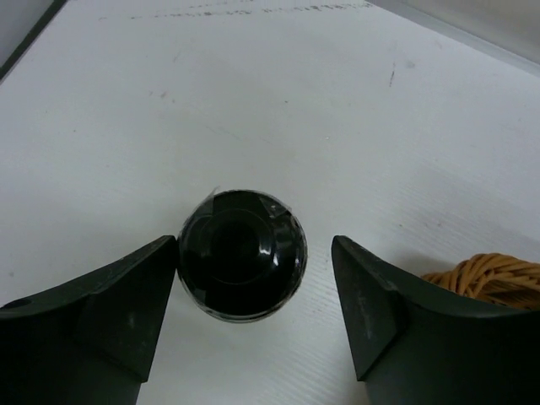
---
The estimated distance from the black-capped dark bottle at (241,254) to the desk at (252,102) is 18 cm.
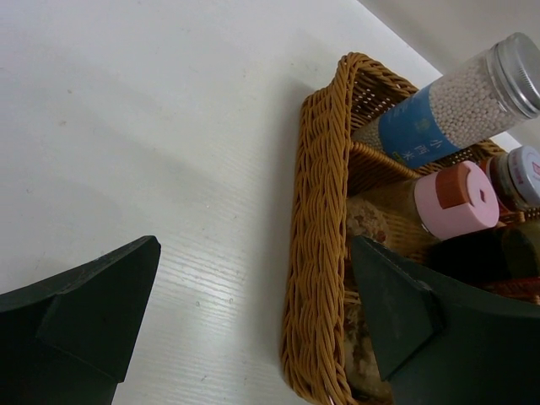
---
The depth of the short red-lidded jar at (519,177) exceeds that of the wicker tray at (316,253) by 8 cm.
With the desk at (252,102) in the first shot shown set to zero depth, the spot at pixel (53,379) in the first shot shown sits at -21 cm.
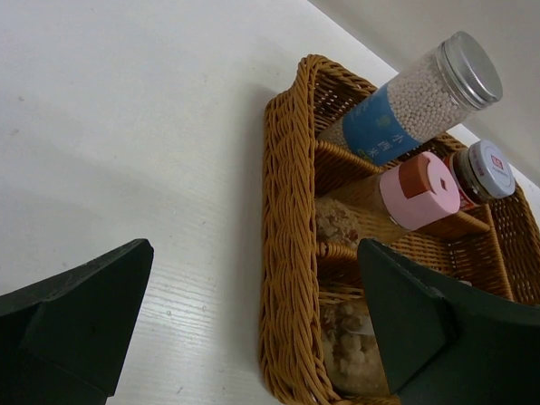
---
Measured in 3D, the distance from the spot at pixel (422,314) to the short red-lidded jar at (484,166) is 31 cm.
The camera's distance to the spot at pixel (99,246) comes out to 21 cm.
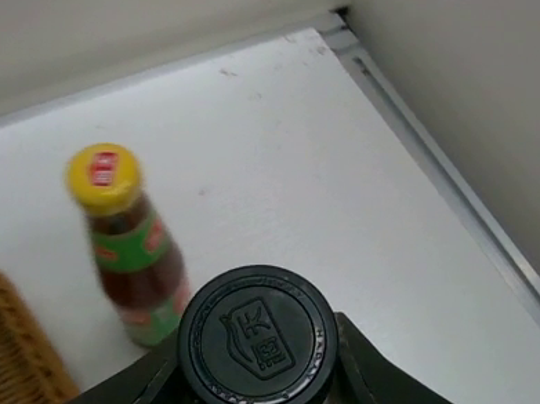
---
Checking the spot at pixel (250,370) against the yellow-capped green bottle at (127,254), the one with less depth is the spot at pixel (250,370).
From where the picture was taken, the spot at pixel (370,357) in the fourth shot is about 10 cm away.
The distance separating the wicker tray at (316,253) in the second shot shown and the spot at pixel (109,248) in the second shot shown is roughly 13 cm.
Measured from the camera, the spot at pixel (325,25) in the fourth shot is 61 cm away.
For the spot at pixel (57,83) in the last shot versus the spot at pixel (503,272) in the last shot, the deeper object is the spot at pixel (57,83) in the last shot.
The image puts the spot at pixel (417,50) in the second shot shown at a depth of 51 cm.
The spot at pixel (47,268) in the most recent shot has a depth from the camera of 43 cm.
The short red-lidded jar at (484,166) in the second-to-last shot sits 34 cm from the camera.
